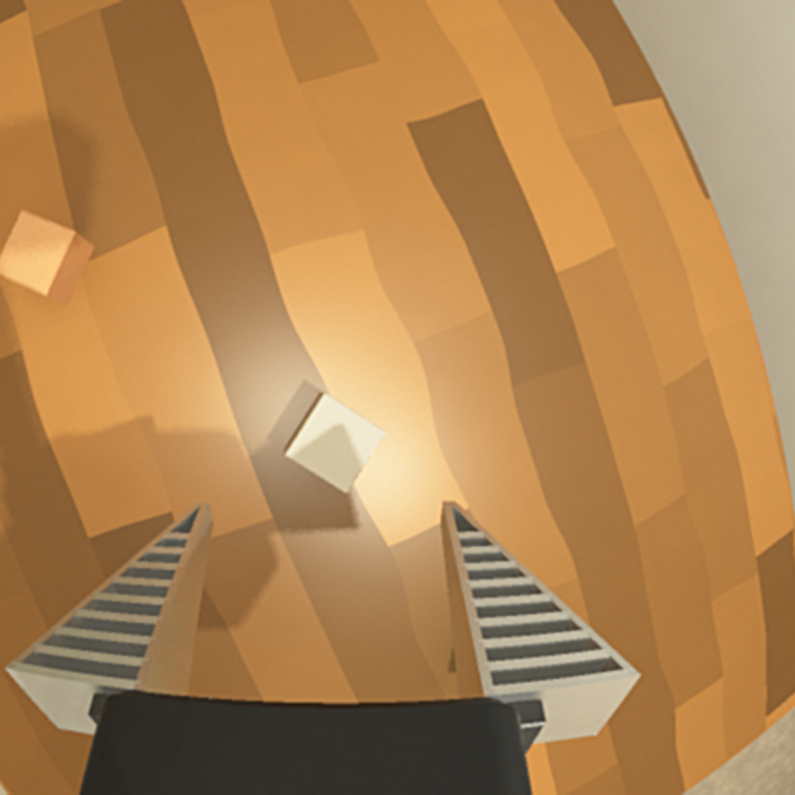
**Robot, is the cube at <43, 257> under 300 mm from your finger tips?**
yes

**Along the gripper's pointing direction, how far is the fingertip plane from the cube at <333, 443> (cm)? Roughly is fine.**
around 8 cm

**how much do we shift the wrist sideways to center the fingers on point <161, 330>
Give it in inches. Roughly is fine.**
left by 3 in

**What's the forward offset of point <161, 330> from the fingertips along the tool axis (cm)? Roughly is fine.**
around 13 cm

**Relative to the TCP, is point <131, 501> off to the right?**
no

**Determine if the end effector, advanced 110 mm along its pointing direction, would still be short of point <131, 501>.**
no

